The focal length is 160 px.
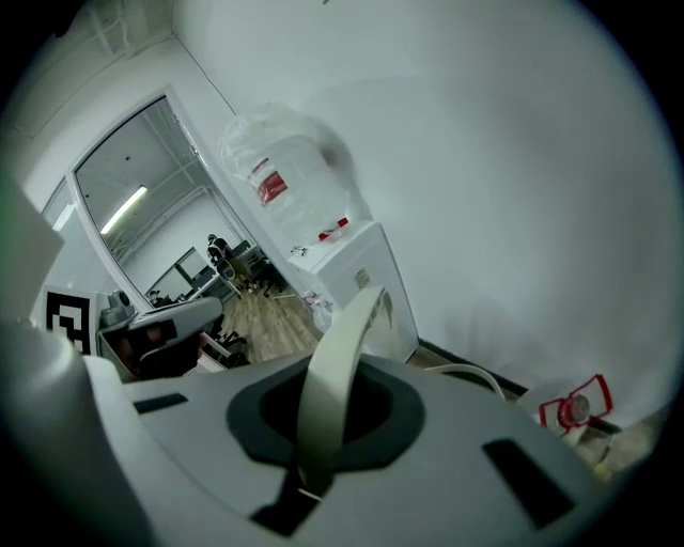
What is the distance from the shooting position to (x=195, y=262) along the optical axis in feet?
11.627

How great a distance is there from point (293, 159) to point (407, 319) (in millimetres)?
786

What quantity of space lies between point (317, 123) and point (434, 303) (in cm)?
74.2

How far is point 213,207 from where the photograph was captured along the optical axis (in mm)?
3484

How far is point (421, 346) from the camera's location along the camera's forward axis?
84.8 cm

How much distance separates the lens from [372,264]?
52.5 centimetres

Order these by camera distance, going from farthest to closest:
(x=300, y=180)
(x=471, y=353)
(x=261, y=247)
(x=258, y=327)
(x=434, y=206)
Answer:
(x=258, y=327) → (x=261, y=247) → (x=471, y=353) → (x=300, y=180) → (x=434, y=206)

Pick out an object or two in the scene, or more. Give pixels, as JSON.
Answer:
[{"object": "cream band", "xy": [338, 368]}]

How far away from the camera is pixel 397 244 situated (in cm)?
51.8

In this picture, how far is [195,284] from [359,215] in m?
5.152

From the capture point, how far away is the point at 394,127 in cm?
26.8

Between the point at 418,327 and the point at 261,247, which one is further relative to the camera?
the point at 261,247

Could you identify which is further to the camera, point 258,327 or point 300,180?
point 258,327

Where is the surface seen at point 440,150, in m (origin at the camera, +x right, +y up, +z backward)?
(0.199, 0.239, -0.239)

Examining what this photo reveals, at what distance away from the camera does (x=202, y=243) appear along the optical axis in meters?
3.527

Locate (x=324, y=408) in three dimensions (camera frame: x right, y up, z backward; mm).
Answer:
(-7, -67, -65)

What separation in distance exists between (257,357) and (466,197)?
6.641 ft

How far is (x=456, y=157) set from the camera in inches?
8.94
